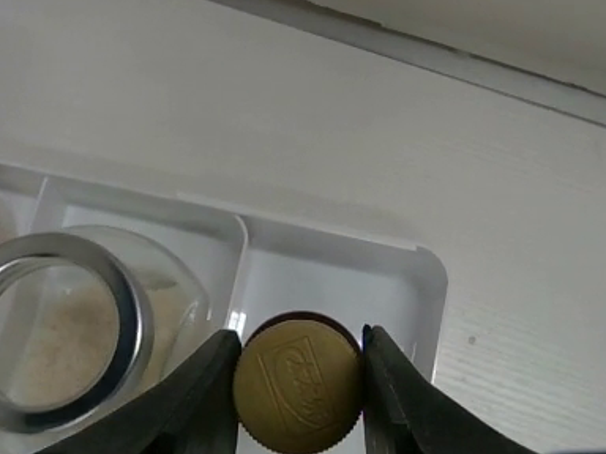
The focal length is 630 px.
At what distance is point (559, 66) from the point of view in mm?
371

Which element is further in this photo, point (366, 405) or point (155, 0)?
point (155, 0)

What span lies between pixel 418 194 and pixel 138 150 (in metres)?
0.157

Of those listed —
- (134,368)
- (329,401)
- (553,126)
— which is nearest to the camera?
(329,401)

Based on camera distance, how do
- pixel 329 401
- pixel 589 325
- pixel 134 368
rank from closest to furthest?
pixel 329 401 → pixel 134 368 → pixel 589 325

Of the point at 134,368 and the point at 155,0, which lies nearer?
the point at 134,368

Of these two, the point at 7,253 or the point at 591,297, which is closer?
the point at 7,253

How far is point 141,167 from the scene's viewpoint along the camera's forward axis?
347 millimetres

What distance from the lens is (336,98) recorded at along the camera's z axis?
36.7cm

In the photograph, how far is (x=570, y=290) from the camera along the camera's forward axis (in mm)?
334

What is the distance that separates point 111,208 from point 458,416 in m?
0.274

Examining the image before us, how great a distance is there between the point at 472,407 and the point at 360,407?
207 millimetres

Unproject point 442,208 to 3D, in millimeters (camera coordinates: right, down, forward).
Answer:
(78, -10, 346)

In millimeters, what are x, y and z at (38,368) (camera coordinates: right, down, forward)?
(-122, 65, 288)

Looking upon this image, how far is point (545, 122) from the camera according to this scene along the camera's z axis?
1.210 ft

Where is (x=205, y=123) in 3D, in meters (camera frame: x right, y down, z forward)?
(-0.054, -0.058, 0.358)

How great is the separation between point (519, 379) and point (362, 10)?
23.2 cm

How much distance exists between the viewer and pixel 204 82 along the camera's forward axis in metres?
0.366

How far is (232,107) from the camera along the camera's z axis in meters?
0.362

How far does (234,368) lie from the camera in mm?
135

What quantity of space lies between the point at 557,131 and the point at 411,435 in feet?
1.076

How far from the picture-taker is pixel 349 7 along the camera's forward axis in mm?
382

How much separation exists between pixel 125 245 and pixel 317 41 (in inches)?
6.74
